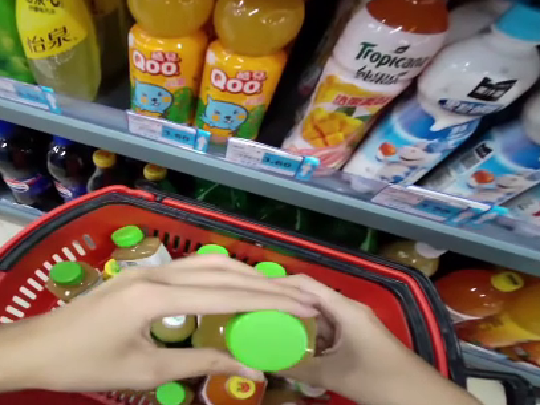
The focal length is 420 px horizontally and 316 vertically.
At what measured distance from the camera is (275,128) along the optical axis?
0.45 m

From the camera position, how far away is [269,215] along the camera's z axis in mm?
560

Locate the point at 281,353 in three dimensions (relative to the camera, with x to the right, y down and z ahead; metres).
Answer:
(0.005, 0.100, 0.210)

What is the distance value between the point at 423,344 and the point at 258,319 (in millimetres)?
325

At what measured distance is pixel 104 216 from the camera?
54.0 cm

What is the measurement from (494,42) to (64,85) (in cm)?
32.9

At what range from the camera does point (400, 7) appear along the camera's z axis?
0.27 m

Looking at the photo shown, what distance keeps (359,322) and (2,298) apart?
374 millimetres

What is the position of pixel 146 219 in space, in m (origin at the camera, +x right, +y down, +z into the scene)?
(-0.164, 0.030, 0.539)

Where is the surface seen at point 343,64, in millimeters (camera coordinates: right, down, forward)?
(45, -120, 298)

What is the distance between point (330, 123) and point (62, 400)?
0.56 m

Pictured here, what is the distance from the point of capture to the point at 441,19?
0.28 metres

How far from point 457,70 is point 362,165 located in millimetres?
115

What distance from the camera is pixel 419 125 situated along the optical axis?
32.7 cm

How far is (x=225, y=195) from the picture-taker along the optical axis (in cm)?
55.3

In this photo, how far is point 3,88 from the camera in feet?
1.21

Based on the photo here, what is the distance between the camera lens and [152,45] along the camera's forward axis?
0.31m
